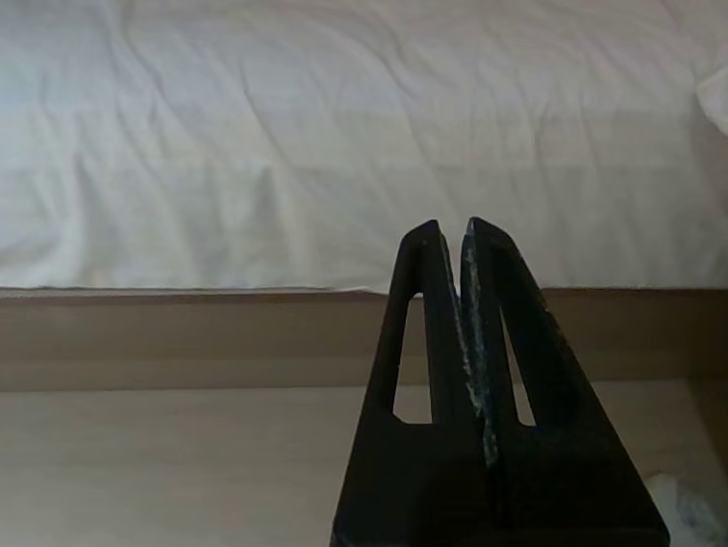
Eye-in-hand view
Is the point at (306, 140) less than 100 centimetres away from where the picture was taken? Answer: Yes
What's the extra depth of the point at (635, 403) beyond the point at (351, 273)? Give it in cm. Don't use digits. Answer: Twenty-four centimetres
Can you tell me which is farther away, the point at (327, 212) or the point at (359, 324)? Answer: The point at (359, 324)
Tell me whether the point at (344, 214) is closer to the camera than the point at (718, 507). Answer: Yes
